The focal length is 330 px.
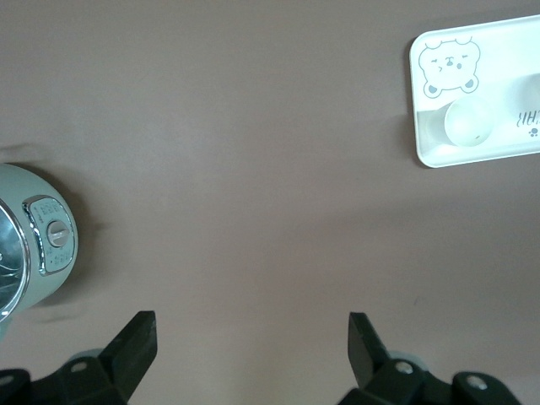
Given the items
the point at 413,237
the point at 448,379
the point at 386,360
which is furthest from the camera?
the point at 448,379

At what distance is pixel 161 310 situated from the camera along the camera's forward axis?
0.608m

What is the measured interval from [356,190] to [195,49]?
361mm

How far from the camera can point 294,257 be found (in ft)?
1.948

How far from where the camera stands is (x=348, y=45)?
1.762ft

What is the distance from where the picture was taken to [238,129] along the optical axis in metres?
0.558

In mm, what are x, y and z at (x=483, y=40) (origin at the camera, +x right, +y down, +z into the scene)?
(347, -274, 535)

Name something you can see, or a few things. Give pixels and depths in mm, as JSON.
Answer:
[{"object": "cup", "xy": [468, 123], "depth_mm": 541}, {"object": "tray", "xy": [434, 152], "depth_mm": 562}]

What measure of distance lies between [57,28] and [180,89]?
219 mm

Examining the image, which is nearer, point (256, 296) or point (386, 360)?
point (386, 360)

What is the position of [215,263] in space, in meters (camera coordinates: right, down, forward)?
(-0.104, 0.104, 0.595)

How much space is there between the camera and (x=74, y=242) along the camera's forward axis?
548 mm

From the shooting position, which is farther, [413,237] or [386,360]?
[413,237]

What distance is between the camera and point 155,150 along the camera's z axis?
0.562 metres

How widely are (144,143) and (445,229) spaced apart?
1.814 ft

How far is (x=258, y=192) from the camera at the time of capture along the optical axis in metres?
0.575

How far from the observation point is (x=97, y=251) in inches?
23.21

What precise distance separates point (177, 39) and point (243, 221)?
0.323 m
